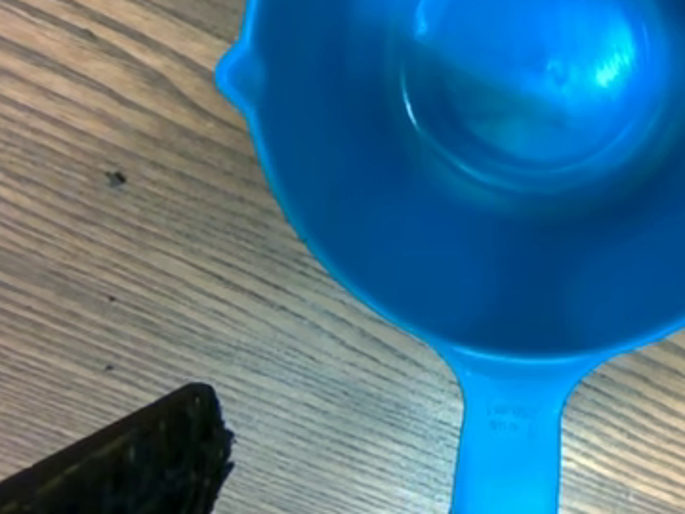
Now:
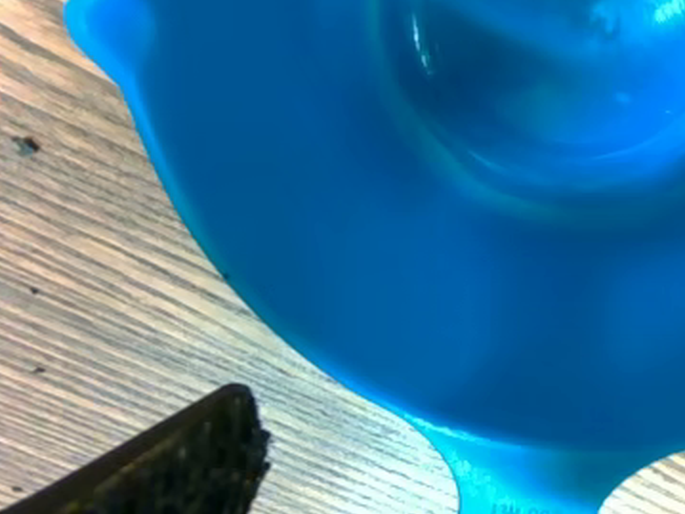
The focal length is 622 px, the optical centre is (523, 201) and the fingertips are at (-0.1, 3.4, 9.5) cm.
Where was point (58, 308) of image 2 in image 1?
[130, 313]
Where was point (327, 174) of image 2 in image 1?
[363, 180]
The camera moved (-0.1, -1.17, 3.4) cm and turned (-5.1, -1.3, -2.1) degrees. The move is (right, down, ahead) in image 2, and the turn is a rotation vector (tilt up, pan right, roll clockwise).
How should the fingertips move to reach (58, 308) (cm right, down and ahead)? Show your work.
Same point in image 1: (130, 313)
Lens distortion: small
Corrected for the turn = (130, 313) rotated by (5.1, 1.3, 2.1) degrees = (151, 242)
Parallax in x = 151 - 58 = 93 px
Pixels from centre = 151 - 523 = -372 px
Depth = (focal length * move right - pixels from centre * move ahead) / parallax = (622 * (-0.1) - (-372) * 3.4) / 93 = (-62.2 - (-1264.8)) / 93 = 1202.6 / 93 = 12.9 cm
Right of the camera: about -9.8 cm
Down from the camera: about 2.2 cm
From the fingertips = (right, down, depth) - fingertips = (-9.8, 2.2, 12.9) - (-0.1, 3.4, 9.5) = (-9.7, -1.2, 3.4) cm
Would the fingertips close on that exact spot? no
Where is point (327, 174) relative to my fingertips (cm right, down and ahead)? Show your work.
Same point in image 1: (363, 180)
Lens distortion: small
Corrected for the turn = (363, 180) rotated by (5.1, 1.3, 2.1) degrees = (379, 119)
Parallax in y = 119 - 174 = -55 px
Pixels from centre = 119 - 201 = -82 px
Depth = (focal length * move down - pixels from centre * move ahead) / parallax = (622 * (-1.17) - (-82) * 3.4) / (-55) = (-727.74 - (-278.8)) / (-55) = -448.94 / (-55) = 8.2 cm
Right of the camera = (x - centre x) * depth / focal length = (327 - 523) * 8.2 / 622 = -2.6 cm
Down from the camera = (y - centre y) * depth / focal length = (174 - 201) * 8.2 / 622 = -0.4 cm
From the fingertips = (right, down, depth) - fingertips = (-2.6, -0.4, 8.2) - (-0.1, 3.4, 9.5) = (-2.5, -3.8, -1.3) cm
Would the fingertips close on that exact spot? no
